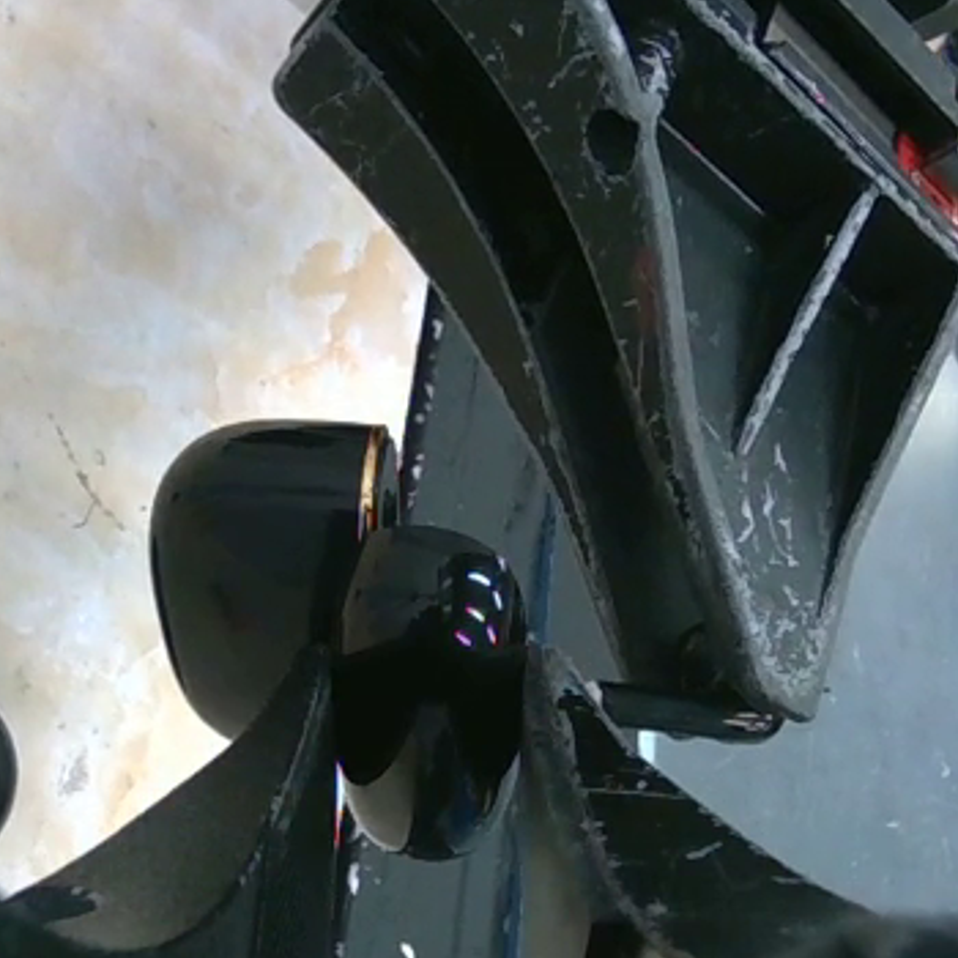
(1) I'm about to grab the glossy black earbud near (436, 622). How wide is it in millimetres? Leave out the unit.
Solution: 21
(2) What's the real length of the glossy black earbud near (436, 622), longest dimension in millimetres? Leave out the unit.
Solution: 38
